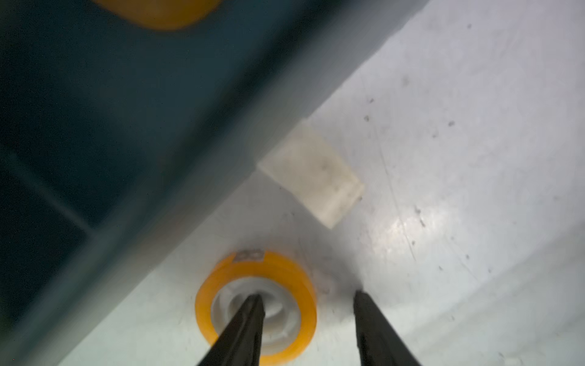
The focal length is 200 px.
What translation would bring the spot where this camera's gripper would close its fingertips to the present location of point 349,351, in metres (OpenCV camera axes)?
(0.024, 0.027, 0.006)

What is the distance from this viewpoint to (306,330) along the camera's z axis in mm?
90

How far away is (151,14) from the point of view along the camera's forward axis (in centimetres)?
6.3

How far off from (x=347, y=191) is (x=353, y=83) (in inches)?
1.41

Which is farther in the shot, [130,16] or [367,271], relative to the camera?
[367,271]

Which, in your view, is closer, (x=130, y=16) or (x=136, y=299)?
(x=130, y=16)

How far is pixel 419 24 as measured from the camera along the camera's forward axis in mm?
64

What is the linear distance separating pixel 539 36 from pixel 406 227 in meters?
0.070

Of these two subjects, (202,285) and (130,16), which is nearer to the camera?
(130,16)

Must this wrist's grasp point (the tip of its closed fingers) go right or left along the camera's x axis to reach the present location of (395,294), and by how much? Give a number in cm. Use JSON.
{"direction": "right", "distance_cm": 4.2}

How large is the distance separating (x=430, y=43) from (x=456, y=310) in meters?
0.105

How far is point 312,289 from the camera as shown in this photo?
9.0cm

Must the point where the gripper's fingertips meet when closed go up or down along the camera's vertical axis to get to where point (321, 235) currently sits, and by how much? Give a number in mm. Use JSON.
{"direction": "up", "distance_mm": 31}

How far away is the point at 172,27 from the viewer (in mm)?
64

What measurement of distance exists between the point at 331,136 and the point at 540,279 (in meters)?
0.108

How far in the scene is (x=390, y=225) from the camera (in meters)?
0.083

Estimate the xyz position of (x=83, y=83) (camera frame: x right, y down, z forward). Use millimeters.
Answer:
(-73, -32, 68)

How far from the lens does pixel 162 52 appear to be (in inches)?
2.58

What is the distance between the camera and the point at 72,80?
0.068 meters

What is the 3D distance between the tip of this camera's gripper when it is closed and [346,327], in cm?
2.6

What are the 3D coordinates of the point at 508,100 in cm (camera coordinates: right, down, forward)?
(7.1, -2.7, 6.9)

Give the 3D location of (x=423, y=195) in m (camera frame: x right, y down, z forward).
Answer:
(0.047, 0.004, 0.079)

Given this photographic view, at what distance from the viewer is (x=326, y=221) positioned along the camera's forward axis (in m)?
0.083

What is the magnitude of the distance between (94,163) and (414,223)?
0.123 metres
